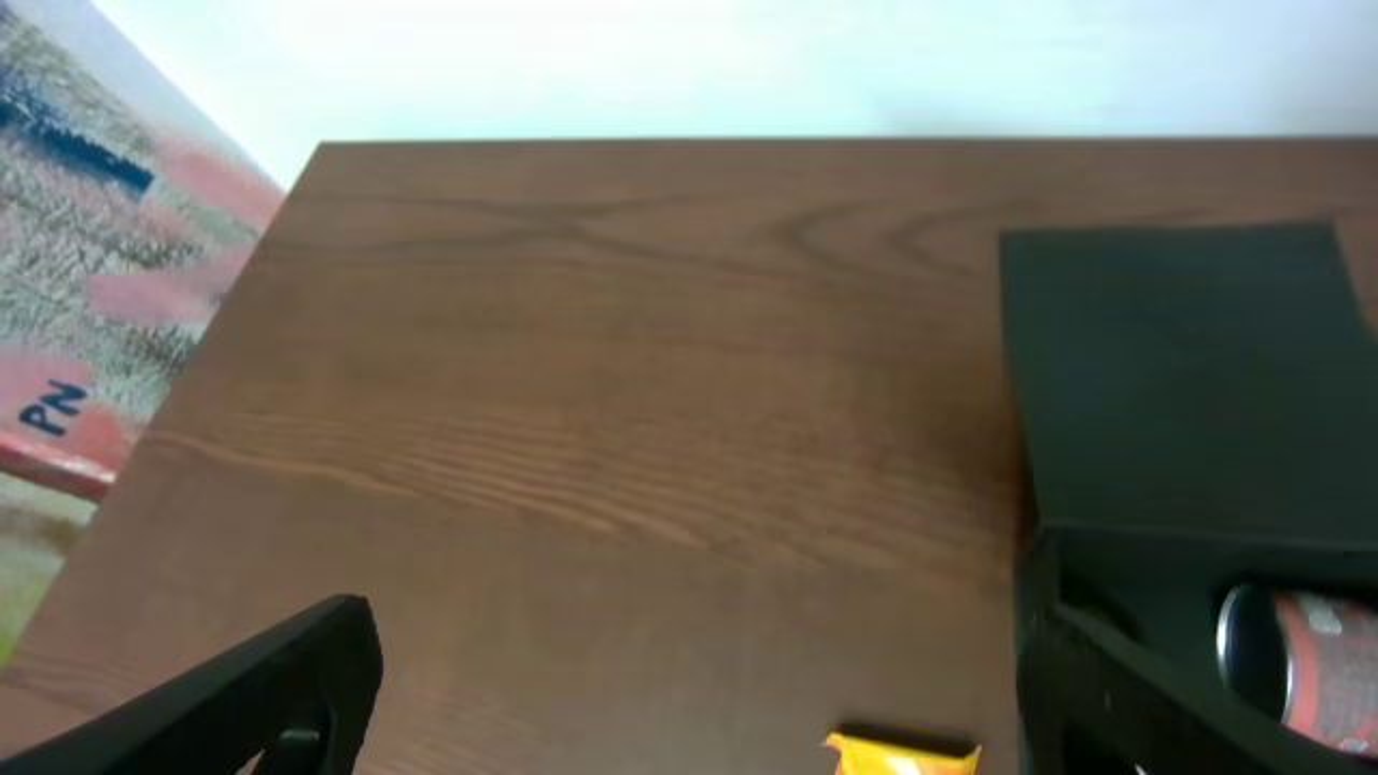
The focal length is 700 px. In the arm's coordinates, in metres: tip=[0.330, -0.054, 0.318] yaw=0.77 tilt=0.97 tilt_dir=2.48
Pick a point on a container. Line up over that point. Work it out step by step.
Container: pixel (1185, 367)
Going straight down, the gripper lands at: (811, 738)
Gap right in the picture ≈ 0.229 m
Gap up in the picture ≈ 0.189 m
Picture right, in the arm's axes = (cos(yaw), sin(yaw)) = (cos(0.77), sin(0.77)) = (0.718, 0.696)
Picture up, in the arm's axes = (-sin(yaw), cos(yaw)) = (-0.696, 0.718)
Move = gap right · picture right + gap up · picture up = 0.229 · (0.718, 0.696) + 0.189 · (-0.696, 0.718) = (0.033, 0.295) m
New position = tip + move = (0.330, -0.054) + (0.033, 0.295) = (0.363, 0.241) m
Length of the move = √(0.033² + 0.295²) = 0.297 m
Already lined up (within 0.02 m)? 0.297 ≥ 0.02, so no
